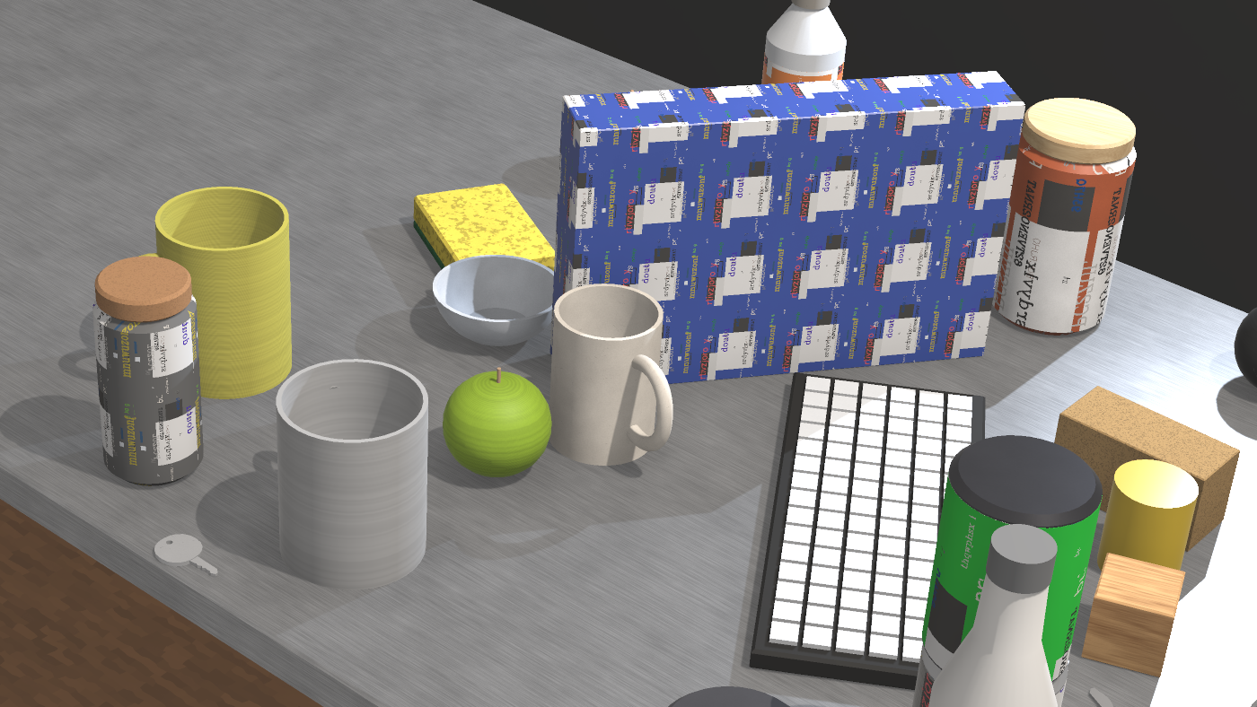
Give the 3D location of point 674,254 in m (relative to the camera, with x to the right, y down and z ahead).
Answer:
(0.030, -0.065, 1.508)

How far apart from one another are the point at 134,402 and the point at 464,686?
278mm

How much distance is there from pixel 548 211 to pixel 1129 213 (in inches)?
19.68

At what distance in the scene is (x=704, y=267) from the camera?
151.9cm

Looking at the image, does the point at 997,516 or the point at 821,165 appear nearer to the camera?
the point at 997,516

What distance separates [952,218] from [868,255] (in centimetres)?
6.1

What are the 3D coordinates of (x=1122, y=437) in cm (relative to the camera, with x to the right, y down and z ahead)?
(30.9, 5.2, 144.1)

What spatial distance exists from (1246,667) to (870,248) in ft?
1.24

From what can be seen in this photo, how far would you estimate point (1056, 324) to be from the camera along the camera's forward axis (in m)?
1.64

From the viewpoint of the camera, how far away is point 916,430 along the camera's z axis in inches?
59.40

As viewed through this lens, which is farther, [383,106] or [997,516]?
[383,106]

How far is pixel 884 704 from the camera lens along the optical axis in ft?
4.25

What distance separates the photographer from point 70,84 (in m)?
1.89

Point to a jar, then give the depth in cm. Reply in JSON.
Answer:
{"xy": [148, 370], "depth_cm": 137.8}

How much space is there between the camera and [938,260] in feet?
5.13

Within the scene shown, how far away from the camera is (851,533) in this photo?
1403 millimetres

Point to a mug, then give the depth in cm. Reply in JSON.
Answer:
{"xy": [352, 484], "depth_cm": 131.5}

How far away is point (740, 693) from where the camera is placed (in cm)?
124.4

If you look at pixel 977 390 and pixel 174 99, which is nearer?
pixel 977 390
